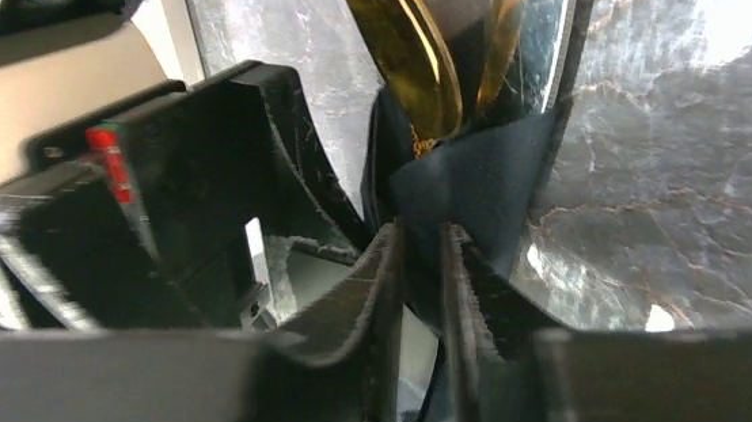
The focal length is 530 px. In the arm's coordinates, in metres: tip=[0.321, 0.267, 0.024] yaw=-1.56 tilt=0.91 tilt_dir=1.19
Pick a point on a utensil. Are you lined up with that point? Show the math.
Utensil: at (401, 34)
Spot straight below the gripper: (432, 230)
Offset right in the image ≈ -0.012 m
Offset up in the image ≈ 0.054 m
Image right, in the arm's axes = (cos(yaw), sin(yaw)) = (cos(-1.56), sin(-1.56)) = (0.011, -1.000)
Image up, in the arm's axes = (-sin(yaw), cos(yaw)) = (1.000, 0.011)
Move = offset right × image right + offset up × image up = -0.012 × (0.011, -1.000) + 0.054 × (1.000, 0.011) = (0.054, 0.013) m
New position = tip + move = (0.321, 0.267) + (0.054, 0.013) = (0.375, 0.280) m
Distance to move = √(0.054² + 0.013²) = 0.056 m
Lined up (within 0.02 m)? 0.056 ≥ 0.02, so no
